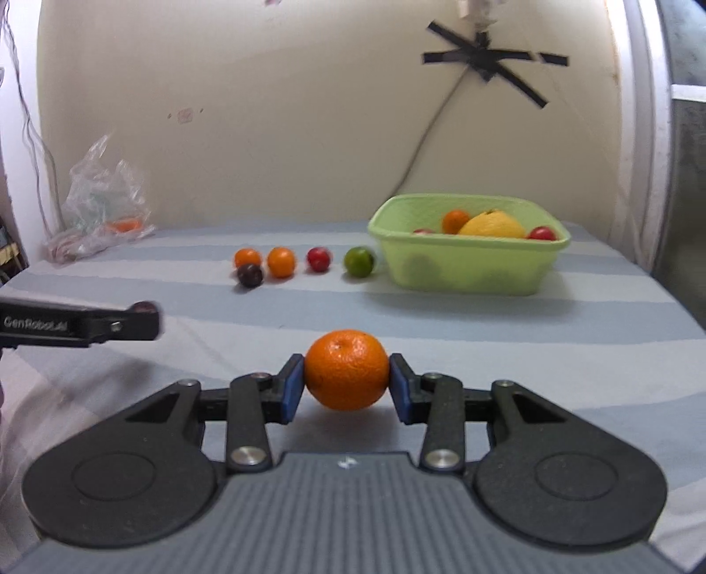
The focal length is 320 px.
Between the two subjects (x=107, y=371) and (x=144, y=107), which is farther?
(x=144, y=107)

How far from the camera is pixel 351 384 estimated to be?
0.399 ft

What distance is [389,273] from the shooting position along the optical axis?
316mm

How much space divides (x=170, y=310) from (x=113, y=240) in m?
0.385

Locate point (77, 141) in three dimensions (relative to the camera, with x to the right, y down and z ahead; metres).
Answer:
(-0.673, -0.358, 0.567)

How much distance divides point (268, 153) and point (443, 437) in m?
0.539

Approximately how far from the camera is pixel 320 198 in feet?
1.754

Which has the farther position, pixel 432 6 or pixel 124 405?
pixel 432 6

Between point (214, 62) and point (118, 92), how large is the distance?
0.879 feet

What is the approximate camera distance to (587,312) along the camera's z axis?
0.715ft

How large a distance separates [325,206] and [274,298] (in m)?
0.289

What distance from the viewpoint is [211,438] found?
0.153 m

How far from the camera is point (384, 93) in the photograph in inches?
17.13

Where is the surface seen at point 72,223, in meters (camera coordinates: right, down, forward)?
(-0.583, -0.127, 0.518)

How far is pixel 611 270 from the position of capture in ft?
0.918

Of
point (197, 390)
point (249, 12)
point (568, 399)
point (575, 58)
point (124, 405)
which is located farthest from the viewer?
point (249, 12)

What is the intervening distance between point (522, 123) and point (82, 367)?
2.045 feet

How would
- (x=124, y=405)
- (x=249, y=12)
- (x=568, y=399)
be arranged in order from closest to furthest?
1. (x=568, y=399)
2. (x=124, y=405)
3. (x=249, y=12)

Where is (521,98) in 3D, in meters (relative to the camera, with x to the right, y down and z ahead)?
(0.270, -0.280, 0.389)

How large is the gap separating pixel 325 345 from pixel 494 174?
0.449 m

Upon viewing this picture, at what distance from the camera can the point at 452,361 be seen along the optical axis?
7.69 inches

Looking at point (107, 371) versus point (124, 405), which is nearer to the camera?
point (124, 405)

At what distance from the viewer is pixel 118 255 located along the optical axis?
0.477 meters
